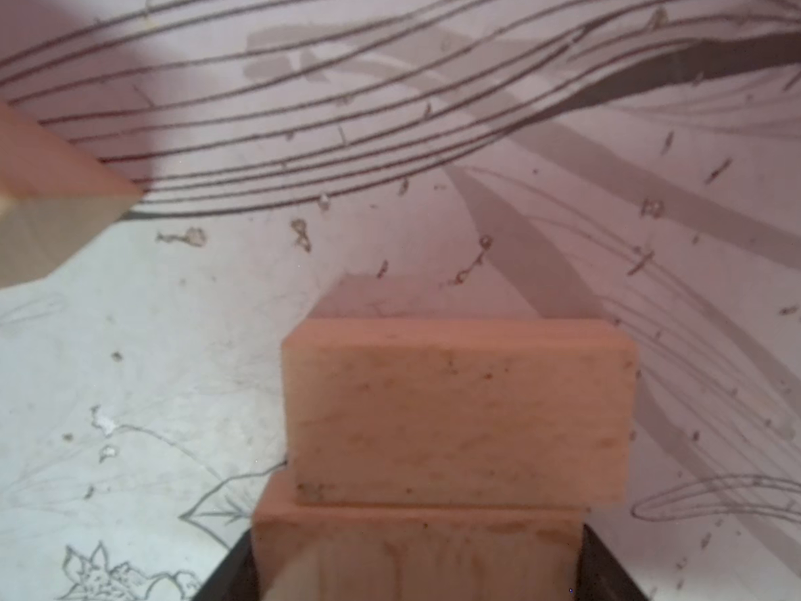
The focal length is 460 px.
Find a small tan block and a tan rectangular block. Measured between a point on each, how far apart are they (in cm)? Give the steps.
Small tan block: pixel (430, 410), depth ≈ 7.7 cm
Tan rectangular block: pixel (376, 579), depth ≈ 8.3 cm
Difference across the image ≈ 3.2 cm
Depth difference = 8.3 − 7.7 = 0.6 cm
Distance = √(difference across the image² + depth difference²) = √(3.2² + 0.6²) = 3.3 cm
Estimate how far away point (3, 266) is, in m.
0.072
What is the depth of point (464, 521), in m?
0.081
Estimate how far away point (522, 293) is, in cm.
8.8
